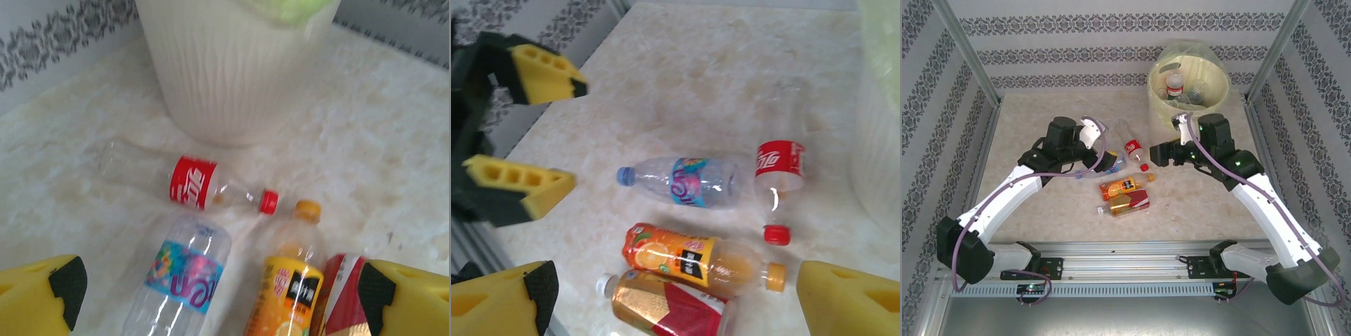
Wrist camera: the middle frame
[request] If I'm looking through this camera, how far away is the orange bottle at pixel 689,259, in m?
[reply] About 0.33 meters
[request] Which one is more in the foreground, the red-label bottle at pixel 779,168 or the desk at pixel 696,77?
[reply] The red-label bottle
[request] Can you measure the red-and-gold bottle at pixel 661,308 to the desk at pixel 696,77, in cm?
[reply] About 42 centimeters
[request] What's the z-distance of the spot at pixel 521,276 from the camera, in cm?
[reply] About 8 centimeters
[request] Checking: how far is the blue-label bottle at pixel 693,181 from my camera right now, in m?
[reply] About 0.36 meters
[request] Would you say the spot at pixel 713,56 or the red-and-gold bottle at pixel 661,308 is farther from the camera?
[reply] The spot at pixel 713,56
